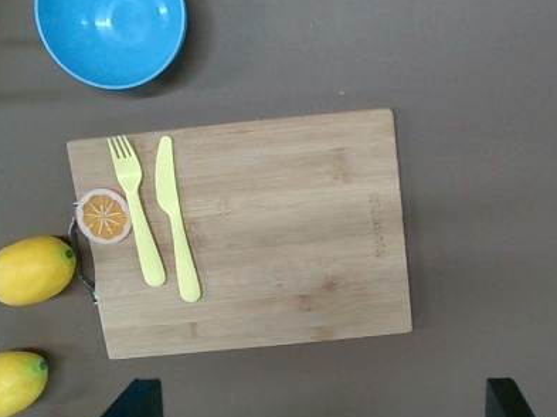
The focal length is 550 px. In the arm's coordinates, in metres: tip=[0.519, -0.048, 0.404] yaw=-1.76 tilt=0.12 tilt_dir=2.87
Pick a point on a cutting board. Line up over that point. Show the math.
Cutting board: at (291, 199)
Going straight down, the gripper lands at: (353, 165)
Gap right in the image ≈ -0.064 m
Gap up in the image ≈ -0.033 m
Image right, in the arm's axes = (cos(yaw), sin(yaw)) = (cos(-1.76), sin(-1.76)) = (-0.188, -0.982)
Image up, in the arm's axes = (-sin(yaw), cos(yaw)) = (0.982, -0.188)
Move = gap right · image right + gap up · image up = -0.064 · (-0.188, -0.982) + (-0.033) · (0.982, -0.188) = (-0.020, 0.069) m
New position = tip + move = (0.519, -0.048) + (-0.020, 0.069) = (0.499, 0.021) m
Length of the move = √((-0.020)² + 0.069²) = 0.072 m
Lined up before the move (within 0.02 m)? 0.072 ≥ 0.02, so no
